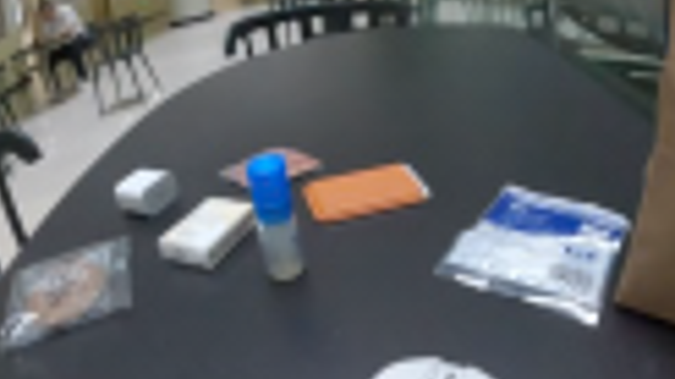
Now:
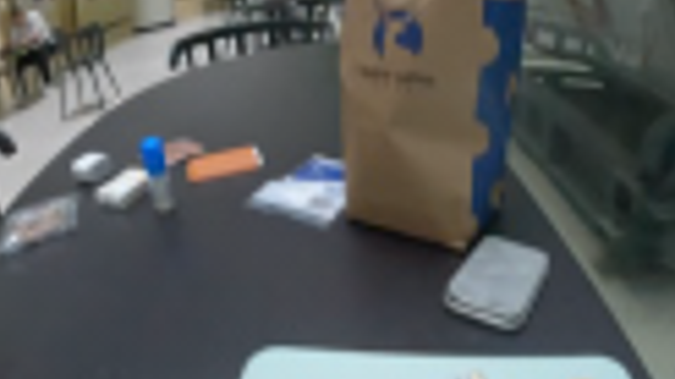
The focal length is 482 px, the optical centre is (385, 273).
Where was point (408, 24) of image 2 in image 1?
out of view
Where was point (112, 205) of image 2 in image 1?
[189, 262]
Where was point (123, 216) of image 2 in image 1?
[210, 281]
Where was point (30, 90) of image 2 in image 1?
[63, 85]
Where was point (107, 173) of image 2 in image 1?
[170, 201]
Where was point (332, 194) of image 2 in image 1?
[581, 261]
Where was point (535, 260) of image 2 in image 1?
out of view
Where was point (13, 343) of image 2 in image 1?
out of view
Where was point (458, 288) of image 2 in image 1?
out of view
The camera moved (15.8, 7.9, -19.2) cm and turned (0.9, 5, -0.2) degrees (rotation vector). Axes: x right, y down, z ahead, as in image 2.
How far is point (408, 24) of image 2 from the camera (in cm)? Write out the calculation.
Match in image 1: out of view, so can't triangulate
Depth ≈ 32.7 cm
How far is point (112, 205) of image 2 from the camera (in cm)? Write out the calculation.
Match in image 1: (189, 262)
Lens distortion: too large to triangulate
Depth ≈ 51.1 cm
